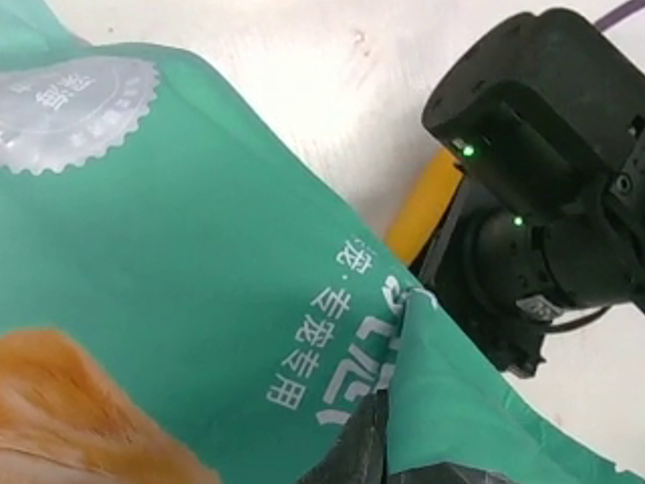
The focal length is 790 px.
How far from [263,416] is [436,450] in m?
0.07

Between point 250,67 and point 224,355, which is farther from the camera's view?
point 250,67

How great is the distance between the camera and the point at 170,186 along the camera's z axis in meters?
0.19

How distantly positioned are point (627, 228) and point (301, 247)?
0.441ft

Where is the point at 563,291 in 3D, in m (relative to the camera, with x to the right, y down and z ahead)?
(0.104, 0.021, 0.331)

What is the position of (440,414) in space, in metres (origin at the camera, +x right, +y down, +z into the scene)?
(0.019, 0.027, 0.121)

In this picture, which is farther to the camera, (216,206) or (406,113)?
(406,113)

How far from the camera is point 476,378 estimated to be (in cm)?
13.8

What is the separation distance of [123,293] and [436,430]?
101 mm

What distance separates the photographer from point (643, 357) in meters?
0.57

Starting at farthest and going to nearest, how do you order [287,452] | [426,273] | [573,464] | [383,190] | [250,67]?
[383,190] → [250,67] → [426,273] → [287,452] → [573,464]

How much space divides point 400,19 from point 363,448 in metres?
0.41

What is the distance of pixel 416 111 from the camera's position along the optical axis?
48.7 centimetres

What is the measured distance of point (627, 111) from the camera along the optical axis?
262 millimetres

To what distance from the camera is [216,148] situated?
0.628ft

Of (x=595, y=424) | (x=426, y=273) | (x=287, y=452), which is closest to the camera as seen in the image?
(x=287, y=452)

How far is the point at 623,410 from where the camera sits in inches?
21.92

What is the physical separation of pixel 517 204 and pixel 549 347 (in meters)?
0.26

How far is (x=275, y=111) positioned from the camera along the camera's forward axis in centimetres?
44.9

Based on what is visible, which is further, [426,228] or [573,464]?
[426,228]

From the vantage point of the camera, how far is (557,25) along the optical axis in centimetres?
26.0

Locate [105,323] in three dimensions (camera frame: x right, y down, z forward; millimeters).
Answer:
(-51, 20, 195)

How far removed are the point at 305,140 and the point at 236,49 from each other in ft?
0.20
